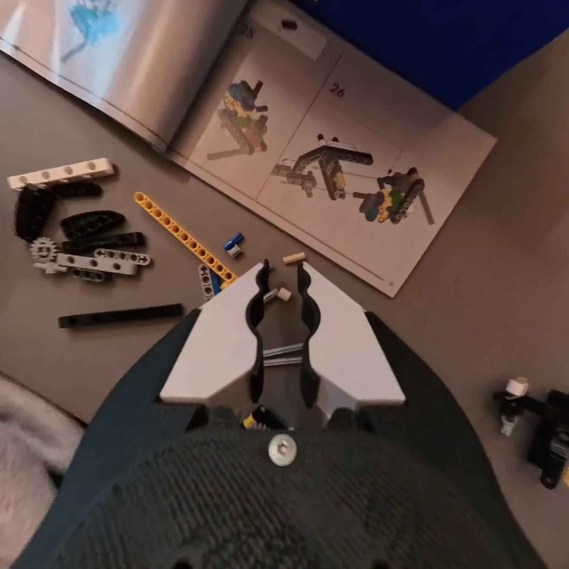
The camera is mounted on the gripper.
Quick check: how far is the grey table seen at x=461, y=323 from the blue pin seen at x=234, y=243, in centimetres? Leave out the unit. 17.4
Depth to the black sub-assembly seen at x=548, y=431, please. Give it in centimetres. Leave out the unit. 16.3
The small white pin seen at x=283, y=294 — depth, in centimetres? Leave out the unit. 16.8
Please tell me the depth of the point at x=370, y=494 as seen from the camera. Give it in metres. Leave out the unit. 0.044
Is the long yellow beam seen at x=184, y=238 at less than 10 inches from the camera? Yes.
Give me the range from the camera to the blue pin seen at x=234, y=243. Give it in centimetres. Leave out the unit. 16.8
